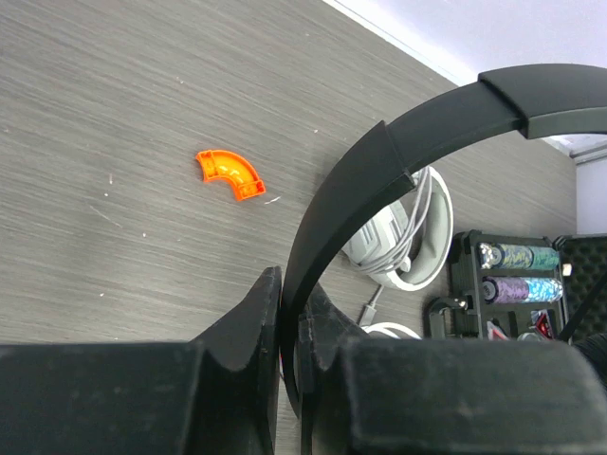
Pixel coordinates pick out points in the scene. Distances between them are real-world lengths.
Going straight from the spot at x=248, y=339 to the spot at x=227, y=240 covers 0.398 m.
In camera coordinates, the spot at x=447, y=46 has a depth of 0.695 m.
The camera's distance to the spot at x=227, y=240 comes out to 0.474 m.
Measured point to point, the spot at x=427, y=224 and the spot at x=211, y=45 are 0.382 m apart.
